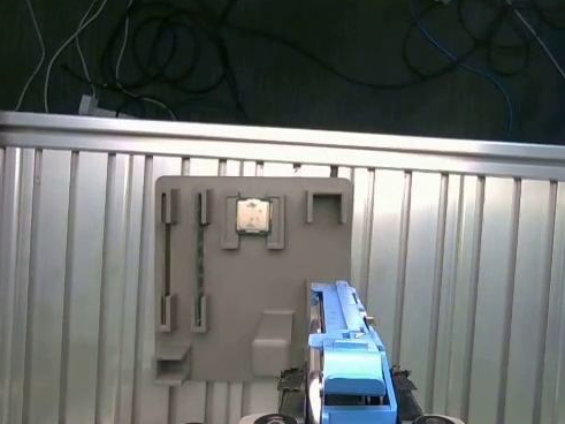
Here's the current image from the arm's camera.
Check which of pixel (17, 135) and pixel (475, 17) is farther from the camera. Pixel (475, 17).
How much farther from the camera is pixel (331, 113) than pixel (174, 304)? 83.7 cm.
Please compute the straight-line distance between pixel (496, 351) and pixel (475, 17). 112.8 cm.
Give the depth of pixel (546, 168) relative to the camera. 47.4 cm.
the camera and pixel (244, 179) less than 20 cm apart? Reply YES or NO. NO.
Estimate depth: pixel (496, 351). 47.8 cm.
